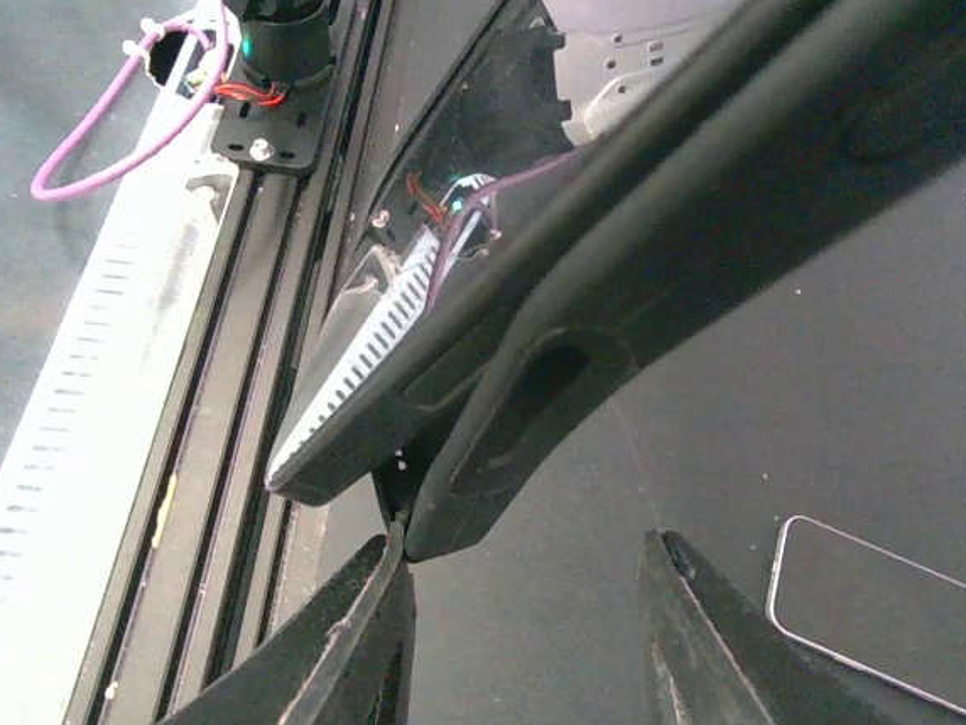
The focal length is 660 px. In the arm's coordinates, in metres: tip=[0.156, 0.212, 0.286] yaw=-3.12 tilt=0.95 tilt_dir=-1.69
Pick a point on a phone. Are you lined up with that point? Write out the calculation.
Phone: pixel (882, 614)
Where the gripper would land if lowered straight down: (418, 651)
Offset right in the image ~ 0.265 m
Offset up in the image ~ 0.022 m
Image right, in the arm's axes = (cos(yaw), sin(yaw)) = (cos(-3.12), sin(-3.12)) = (-1.000, -0.022)
Image up, in the arm's axes = (-sin(yaw), cos(yaw)) = (0.022, -1.000)
Move = offset right * image right + offset up * image up = 0.265 * (-1.000, -0.022) + 0.022 * (0.022, -1.000) = (-0.265, -0.028) m
Target = tip + move = (0.156, 0.212) + (-0.265, -0.028) = (-0.109, 0.184) m
Length of the move = sqrt((-0.265)**2 + (-0.028)**2) = 0.266 m
Lined up (within 0.02 m)? 0.266 >= 0.02, so no
